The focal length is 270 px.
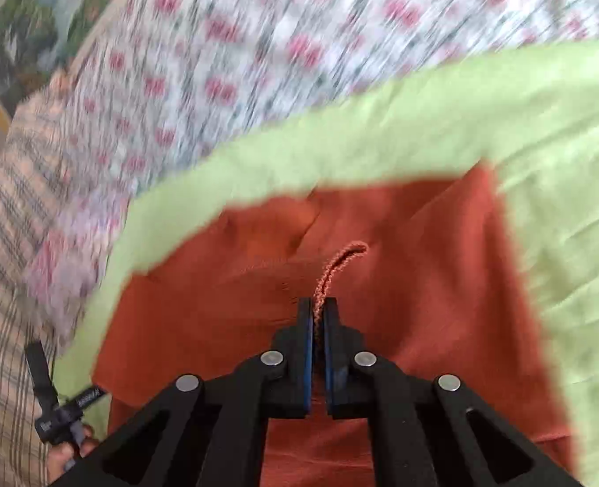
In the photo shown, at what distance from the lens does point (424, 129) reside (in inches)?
9.62

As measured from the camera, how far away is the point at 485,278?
143 millimetres

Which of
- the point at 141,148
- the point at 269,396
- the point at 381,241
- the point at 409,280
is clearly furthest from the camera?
the point at 141,148

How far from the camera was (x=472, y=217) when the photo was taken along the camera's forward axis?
0.530 feet

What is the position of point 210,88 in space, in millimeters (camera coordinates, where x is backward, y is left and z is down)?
(-350, 139, -232)

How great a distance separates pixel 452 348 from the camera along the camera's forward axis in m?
0.136

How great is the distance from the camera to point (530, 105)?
18.2cm

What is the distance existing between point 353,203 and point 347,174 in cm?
4.8

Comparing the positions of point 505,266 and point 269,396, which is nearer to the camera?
point 269,396

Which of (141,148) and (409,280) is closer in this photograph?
(409,280)

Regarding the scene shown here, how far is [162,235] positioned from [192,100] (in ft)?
0.748

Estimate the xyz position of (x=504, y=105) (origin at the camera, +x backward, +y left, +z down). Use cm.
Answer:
(-20.0, -21.4, -14.6)

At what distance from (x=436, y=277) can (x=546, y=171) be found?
14.1 cm

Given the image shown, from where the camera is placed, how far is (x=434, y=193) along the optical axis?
203 mm

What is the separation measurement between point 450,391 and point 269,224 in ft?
0.826

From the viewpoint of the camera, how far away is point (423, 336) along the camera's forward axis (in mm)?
151

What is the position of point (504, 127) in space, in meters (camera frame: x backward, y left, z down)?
(-0.191, -0.196, -0.112)

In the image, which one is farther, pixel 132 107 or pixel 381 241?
pixel 132 107

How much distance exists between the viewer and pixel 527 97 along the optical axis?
0.187 metres

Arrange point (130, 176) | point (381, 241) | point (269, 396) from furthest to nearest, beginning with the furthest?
point (130, 176)
point (381, 241)
point (269, 396)

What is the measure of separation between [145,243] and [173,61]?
1.039 feet

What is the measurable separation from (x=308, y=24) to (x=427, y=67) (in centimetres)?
16.4

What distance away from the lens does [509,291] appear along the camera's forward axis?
128mm
